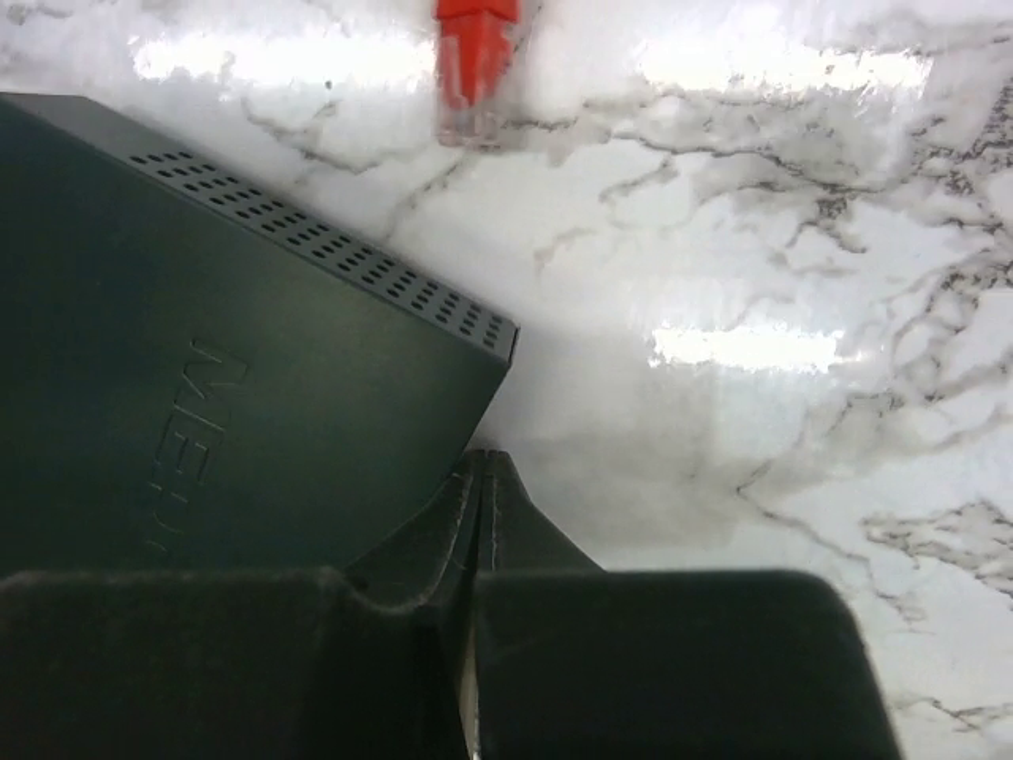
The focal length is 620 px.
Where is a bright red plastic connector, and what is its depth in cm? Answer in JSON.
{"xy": [477, 27], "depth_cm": 11.2}
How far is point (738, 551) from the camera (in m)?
0.155
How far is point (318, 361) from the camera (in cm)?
11.9
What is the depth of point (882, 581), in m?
0.153
